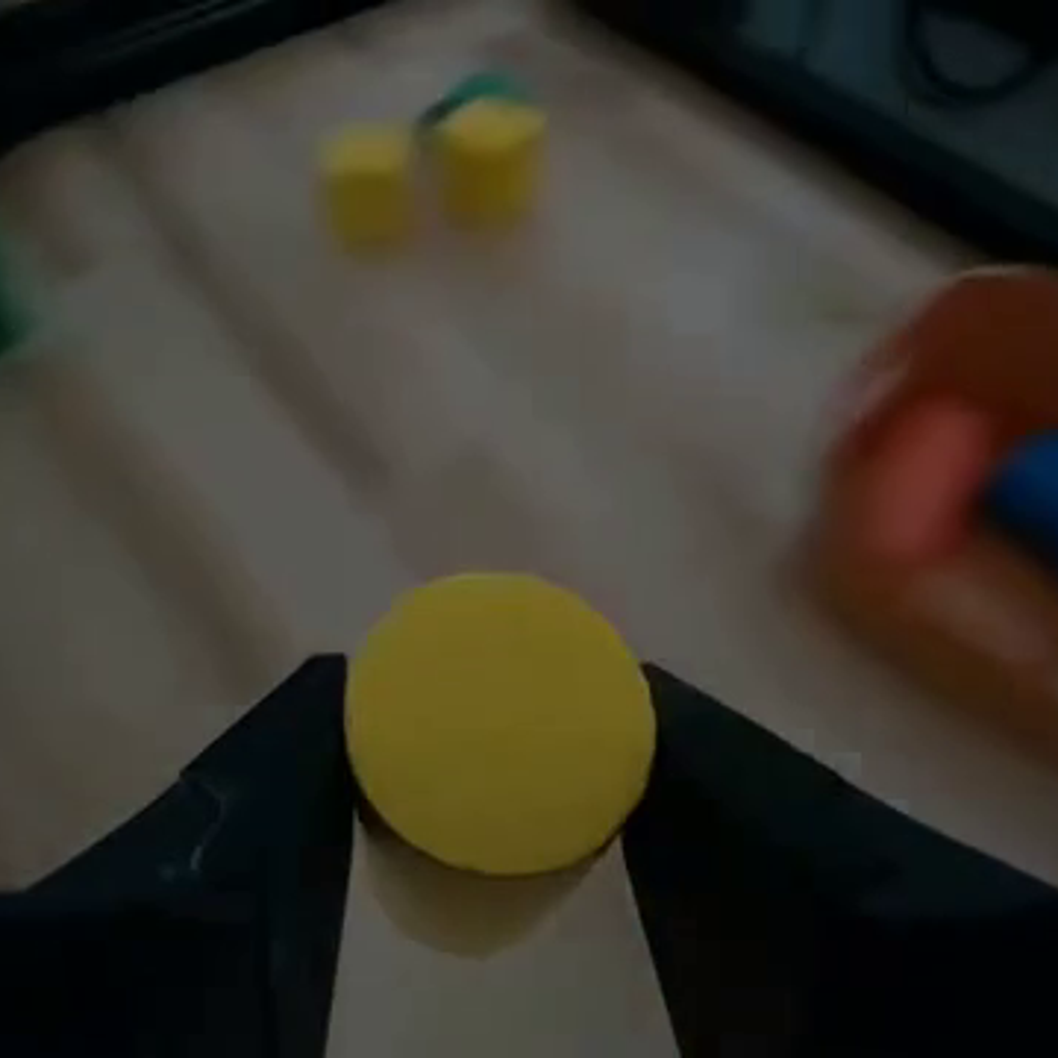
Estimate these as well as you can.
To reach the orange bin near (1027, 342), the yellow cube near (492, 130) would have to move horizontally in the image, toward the right.
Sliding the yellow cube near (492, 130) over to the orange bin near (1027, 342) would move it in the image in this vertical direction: down.
